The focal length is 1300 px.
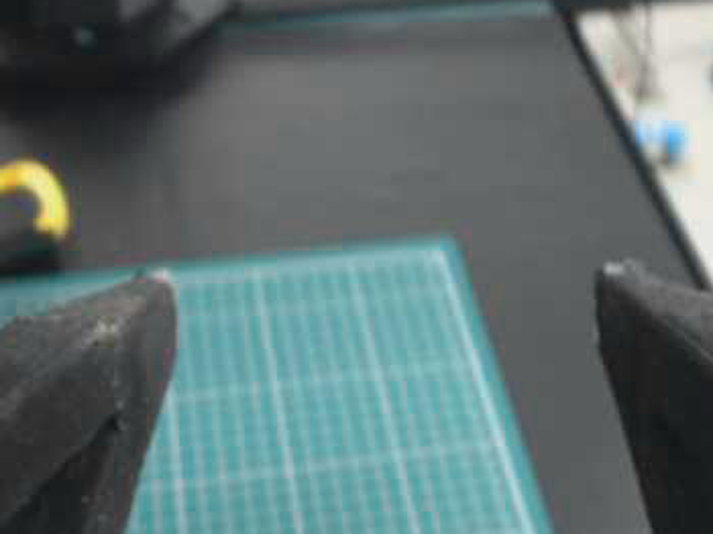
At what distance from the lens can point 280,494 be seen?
0.587 m

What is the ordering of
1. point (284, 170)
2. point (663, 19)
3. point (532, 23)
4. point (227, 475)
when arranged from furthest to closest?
1. point (663, 19)
2. point (532, 23)
3. point (284, 170)
4. point (227, 475)

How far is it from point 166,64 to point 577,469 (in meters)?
0.368

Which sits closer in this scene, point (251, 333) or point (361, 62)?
point (251, 333)

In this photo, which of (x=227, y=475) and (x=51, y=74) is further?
(x=51, y=74)

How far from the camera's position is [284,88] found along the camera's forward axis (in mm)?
791

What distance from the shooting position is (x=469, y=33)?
2.755 feet

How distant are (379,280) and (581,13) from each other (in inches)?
12.36

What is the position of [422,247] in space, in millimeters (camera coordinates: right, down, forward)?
(36, -10, 699)

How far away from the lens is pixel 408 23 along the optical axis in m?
0.844

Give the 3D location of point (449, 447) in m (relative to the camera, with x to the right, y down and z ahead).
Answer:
(0.043, 0.084, 0.608)

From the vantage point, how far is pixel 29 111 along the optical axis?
30.23 inches

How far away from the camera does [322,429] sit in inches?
24.16

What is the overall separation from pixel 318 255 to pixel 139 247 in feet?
0.311

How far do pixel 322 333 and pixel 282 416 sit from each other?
0.055 meters

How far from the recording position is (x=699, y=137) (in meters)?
1.955

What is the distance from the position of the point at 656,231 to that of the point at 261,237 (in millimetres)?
219

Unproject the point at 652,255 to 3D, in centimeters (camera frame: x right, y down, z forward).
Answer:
(16.2, -0.6, 70.3)

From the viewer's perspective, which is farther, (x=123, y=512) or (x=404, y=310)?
(x=404, y=310)

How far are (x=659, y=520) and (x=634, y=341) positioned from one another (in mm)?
20

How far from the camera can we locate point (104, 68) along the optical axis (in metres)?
0.772

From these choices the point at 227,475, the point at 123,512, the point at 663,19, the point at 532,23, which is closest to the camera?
the point at 123,512

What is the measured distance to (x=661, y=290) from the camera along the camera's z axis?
5.79 inches
